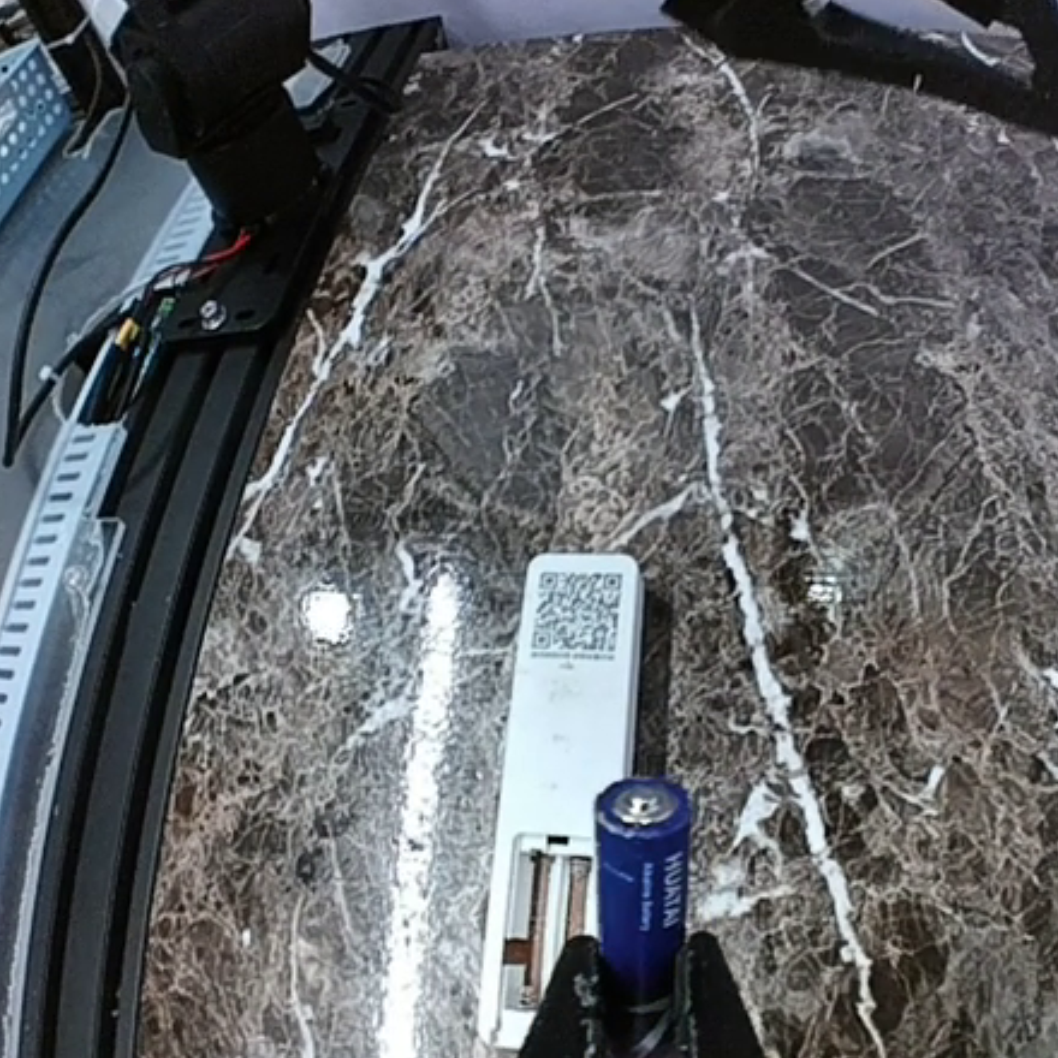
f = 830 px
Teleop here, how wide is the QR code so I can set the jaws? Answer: Roughly 2.5 centimeters
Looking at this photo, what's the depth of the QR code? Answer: Roughly 25.0 centimeters
